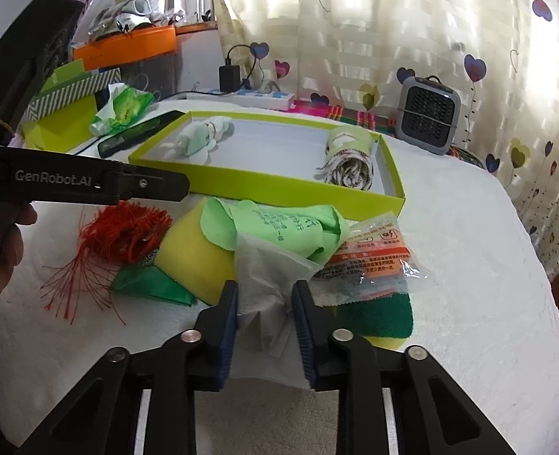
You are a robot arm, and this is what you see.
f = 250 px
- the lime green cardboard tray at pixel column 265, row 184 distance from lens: 0.21 metres
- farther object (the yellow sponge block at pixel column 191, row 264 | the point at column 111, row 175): the yellow sponge block at pixel column 191, row 264
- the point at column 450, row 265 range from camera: 0.19 metres
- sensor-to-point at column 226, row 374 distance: 0.07 metres
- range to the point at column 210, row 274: 0.13 metres
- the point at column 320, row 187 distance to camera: 0.21 metres
